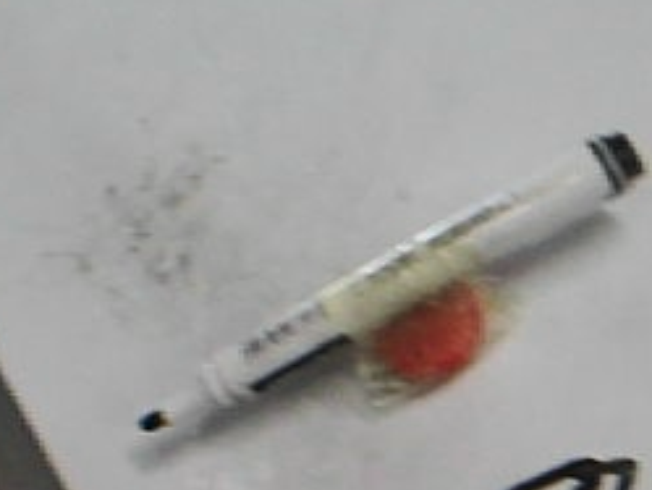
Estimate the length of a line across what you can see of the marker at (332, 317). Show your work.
Actual span ≈ 14.5 cm
Endpoints: (139, 423), (635, 153)
Span in the image = √((635 - 139)² + (423 - 153)²) = 565 px
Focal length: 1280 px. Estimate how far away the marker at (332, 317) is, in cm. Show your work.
Distance from the camera = focal length × actual span / span in the image = 1280 × 14.5 / 565 = 32.8 cm
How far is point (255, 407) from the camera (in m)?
0.34
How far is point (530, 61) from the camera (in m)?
0.35
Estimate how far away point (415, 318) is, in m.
0.32
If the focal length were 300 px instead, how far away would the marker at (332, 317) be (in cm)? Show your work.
Distance from the camera = focal length × actual span / span in the image = 300 × 14.5 / 565 = 7.7 cm
